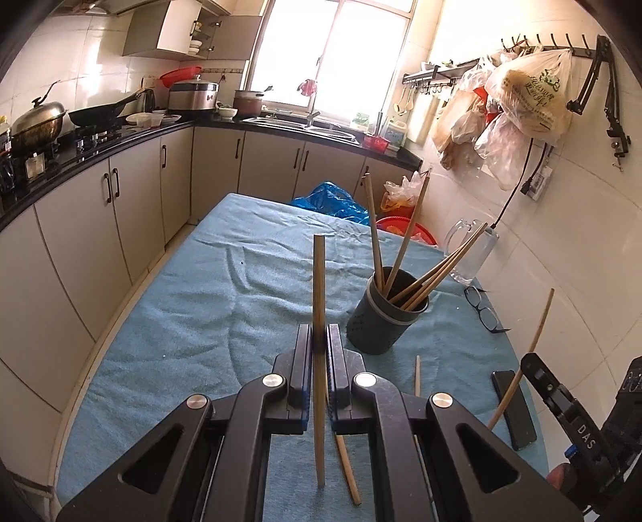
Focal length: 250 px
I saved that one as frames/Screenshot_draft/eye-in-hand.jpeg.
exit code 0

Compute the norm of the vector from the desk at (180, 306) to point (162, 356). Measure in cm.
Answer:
about 8.4 cm
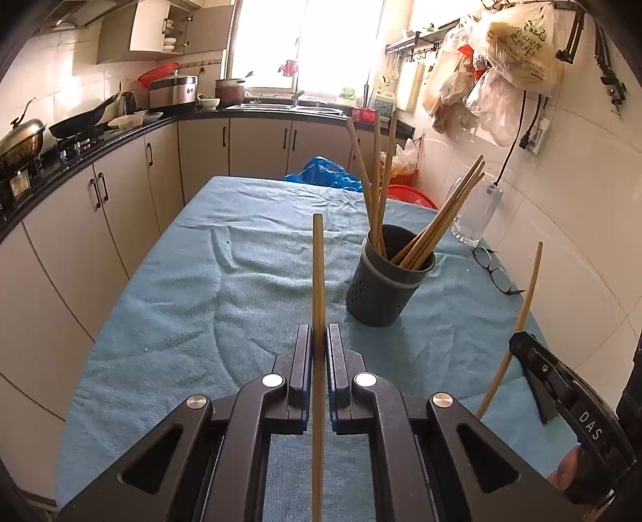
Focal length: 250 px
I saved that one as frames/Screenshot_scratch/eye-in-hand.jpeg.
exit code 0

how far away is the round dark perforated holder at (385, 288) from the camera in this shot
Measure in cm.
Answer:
about 25.1 cm
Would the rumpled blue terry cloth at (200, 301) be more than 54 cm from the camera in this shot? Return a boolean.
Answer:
false
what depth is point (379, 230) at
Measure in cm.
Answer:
about 25.1 cm
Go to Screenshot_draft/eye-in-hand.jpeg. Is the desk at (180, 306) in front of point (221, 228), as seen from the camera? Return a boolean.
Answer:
true
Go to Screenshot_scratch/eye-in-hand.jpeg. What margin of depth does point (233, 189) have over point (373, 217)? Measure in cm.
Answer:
about 26.4 cm
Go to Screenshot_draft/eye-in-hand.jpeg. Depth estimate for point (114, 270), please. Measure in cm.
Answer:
about 85.0 cm
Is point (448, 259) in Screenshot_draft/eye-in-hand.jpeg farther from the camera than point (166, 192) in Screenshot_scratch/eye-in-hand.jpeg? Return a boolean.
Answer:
false
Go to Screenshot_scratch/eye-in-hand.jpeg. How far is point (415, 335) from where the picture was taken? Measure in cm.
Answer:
about 29.3 cm
